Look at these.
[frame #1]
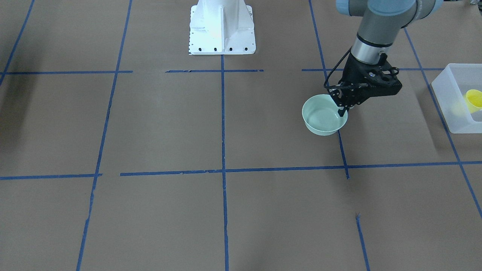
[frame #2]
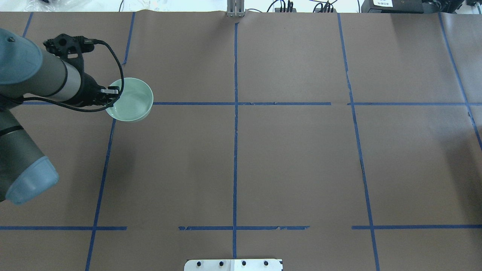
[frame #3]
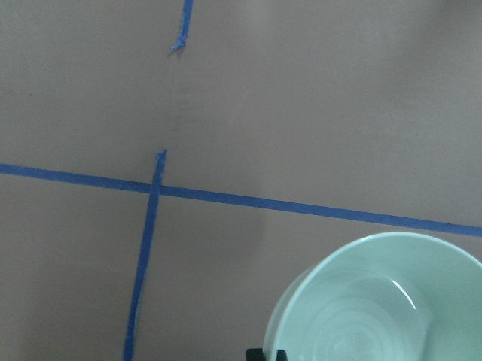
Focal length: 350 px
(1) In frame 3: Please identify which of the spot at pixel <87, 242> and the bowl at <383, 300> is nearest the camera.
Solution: The bowl at <383, 300>
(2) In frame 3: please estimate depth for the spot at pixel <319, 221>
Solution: 345 millimetres
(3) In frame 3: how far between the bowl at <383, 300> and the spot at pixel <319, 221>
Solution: 136 millimetres
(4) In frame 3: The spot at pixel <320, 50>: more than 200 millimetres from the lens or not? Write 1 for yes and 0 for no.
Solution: 1
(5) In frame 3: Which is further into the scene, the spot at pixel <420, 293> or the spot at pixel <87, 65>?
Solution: The spot at pixel <87, 65>
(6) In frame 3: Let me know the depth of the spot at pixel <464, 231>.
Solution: 351 millimetres
